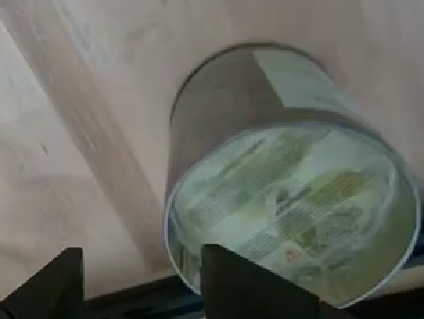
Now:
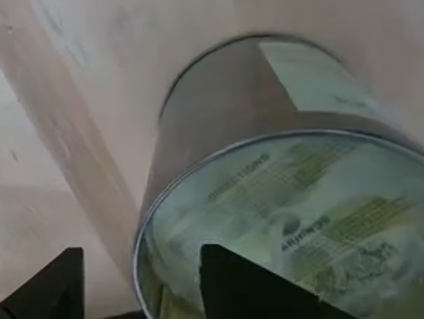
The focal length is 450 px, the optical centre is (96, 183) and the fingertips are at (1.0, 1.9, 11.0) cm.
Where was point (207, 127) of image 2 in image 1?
[218, 119]
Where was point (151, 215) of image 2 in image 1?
[176, 192]
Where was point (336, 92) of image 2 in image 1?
[313, 91]
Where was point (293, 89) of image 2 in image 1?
[280, 89]
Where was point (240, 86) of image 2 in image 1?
[239, 88]
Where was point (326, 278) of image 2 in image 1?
[310, 236]
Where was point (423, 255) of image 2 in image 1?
[382, 214]
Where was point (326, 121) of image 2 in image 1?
[305, 115]
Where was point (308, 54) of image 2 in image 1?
[292, 60]
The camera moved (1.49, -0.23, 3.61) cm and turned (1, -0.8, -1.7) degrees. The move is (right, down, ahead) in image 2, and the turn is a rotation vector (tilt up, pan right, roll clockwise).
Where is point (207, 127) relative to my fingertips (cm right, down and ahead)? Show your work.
In image 1: (218, 119)
Lens distortion: small
With the camera's turn undone = (218, 119) rotated by (-1, 0.8, 1.7) degrees = (226, 131)
Parallax in x = 226 − 207 = 19 px
Pixels from centre = 226 − 96 = 130 px
Depth = (focal length × move right − pixels from centre × move ahead) ÷ parallax = (450 × 1.49 − 130 × 3.61) ÷ 19 = (670.5 − 469.3) ÷ 19 = 201.2 ÷ 19 = 10.6 cm
Right of the camera = (x − centre x) × depth ÷ focal length = (207 − 96) × 10.6 ÷ 450 = 2.6 cm
Down from the camera = (y − centre y) × depth ÷ focal length = (127 − 183) × 10.6 ÷ 450 = -1.3 cm
From the fingertips = (right, down, depth) − fingertips = (2.6, -1.3, 10.6) − (1.0, 1.9, 11.0) = (1.6, -3.2, -0.4) cm
If I closed now, would that point be between the fingertips? no
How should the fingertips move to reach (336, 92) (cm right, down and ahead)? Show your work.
In image 1: (313, 91)
Lens distortion: small
With the camera's turn undone = (313, 91) rotated by (-1, 0.8, 1.7) degrees = (323, 105)
Parallax in x = 323 − 336 = -13 px
Pixels from centre = 323 − 96 = 227 px
Depth = (focal length × move right − pixels from centre × move ahead) ÷ parallax = (450 × 1.49 − 227 × 3.61) ÷ (-13) = (670.5 − 819.47) ÷ (-13) = -148.97 ÷ (-13) = 11.5 cm
Right of the camera = (x − centre x) × depth ÷ focal length = (336 − 96) × 11.5 ÷ 450 = 6.1 cm
Down from the camera = (y − centre y) × depth ÷ focal length = (92 − 183) × 11.5 ÷ 450 = -2.3 cm
From the fingertips = (right, down, depth) − fingertips = (6.1, -2.3, 11.5) − (1.0, 1.9, 11.0) = (5.1, -4.2, 0.5) cm
If I closed now, would that point be between the fingertips? no
